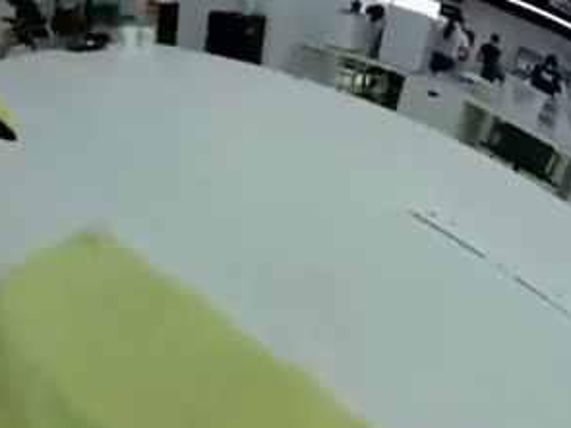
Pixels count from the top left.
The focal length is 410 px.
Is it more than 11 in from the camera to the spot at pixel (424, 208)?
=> yes
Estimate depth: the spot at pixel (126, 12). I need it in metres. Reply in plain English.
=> The spot at pixel (126, 12) appears at a camera distance of 5.073 m.
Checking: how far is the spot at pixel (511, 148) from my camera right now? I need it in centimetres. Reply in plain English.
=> Seen from the camera, the spot at pixel (511, 148) lies at a depth of 284.4 cm.
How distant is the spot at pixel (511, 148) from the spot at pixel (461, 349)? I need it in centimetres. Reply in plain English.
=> Going straight from the spot at pixel (461, 349) to the spot at pixel (511, 148) covers 303.6 cm.
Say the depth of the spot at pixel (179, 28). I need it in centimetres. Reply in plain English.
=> Measured from the camera, the spot at pixel (179, 28) is 318.4 cm away.
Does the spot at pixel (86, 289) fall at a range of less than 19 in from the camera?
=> yes
